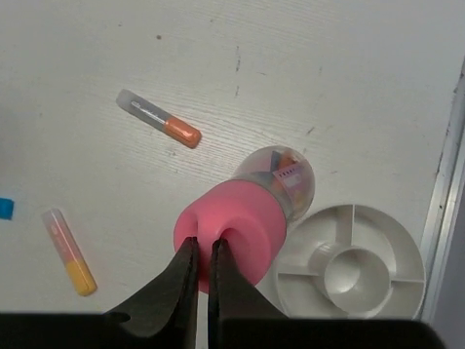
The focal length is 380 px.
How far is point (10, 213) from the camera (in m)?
0.497
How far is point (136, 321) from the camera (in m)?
0.071
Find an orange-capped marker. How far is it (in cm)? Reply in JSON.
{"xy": [136, 105], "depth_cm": 48.7}
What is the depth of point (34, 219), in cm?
49.9
